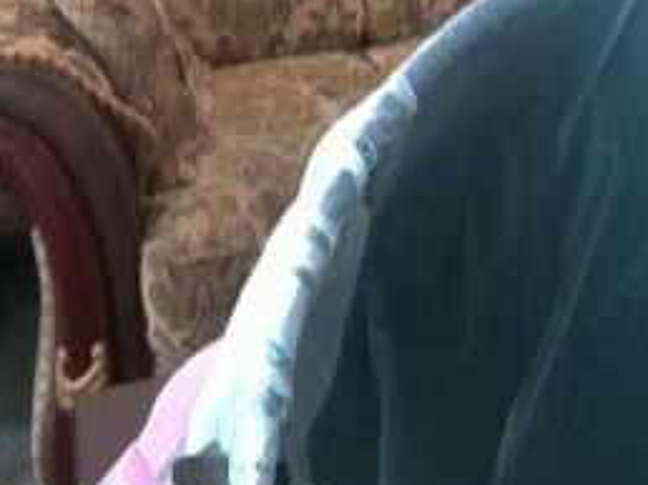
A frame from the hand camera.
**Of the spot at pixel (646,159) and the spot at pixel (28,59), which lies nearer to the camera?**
the spot at pixel (646,159)

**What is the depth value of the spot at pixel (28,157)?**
45.7 in

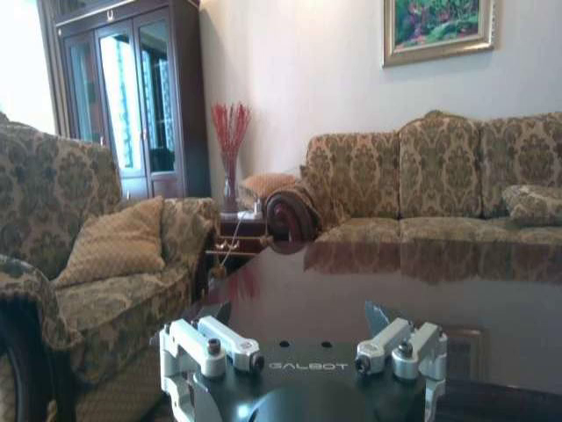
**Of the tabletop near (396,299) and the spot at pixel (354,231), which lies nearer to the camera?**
the tabletop near (396,299)

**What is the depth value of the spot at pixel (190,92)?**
111.3 in

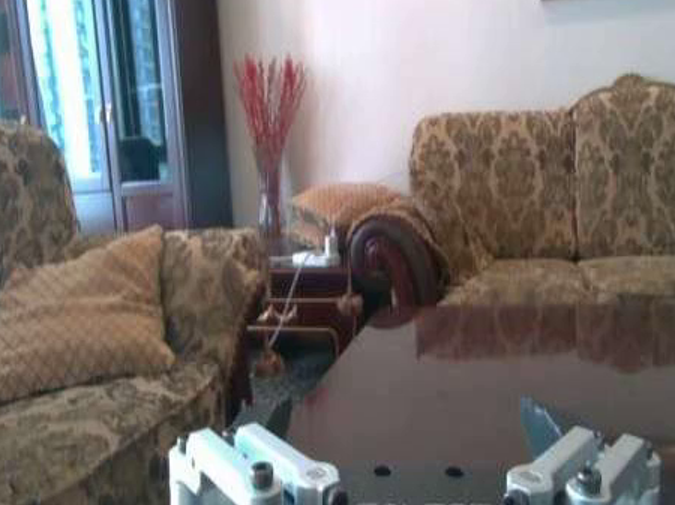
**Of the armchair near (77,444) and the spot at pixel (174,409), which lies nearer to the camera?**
the armchair near (77,444)

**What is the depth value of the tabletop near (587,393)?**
29.6 in

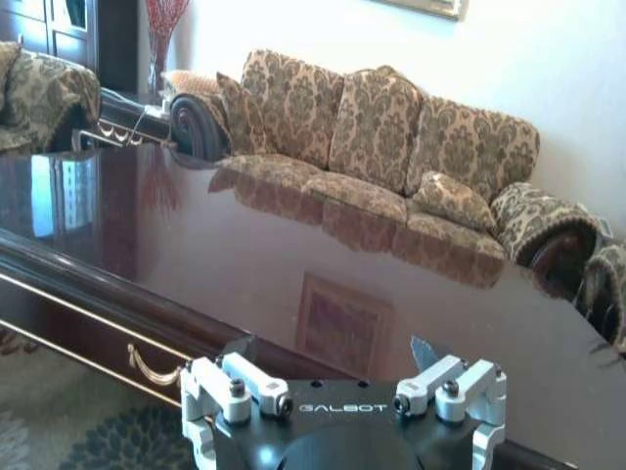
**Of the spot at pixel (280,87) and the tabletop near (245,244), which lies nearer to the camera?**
the tabletop near (245,244)

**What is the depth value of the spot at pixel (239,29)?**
102.8 in

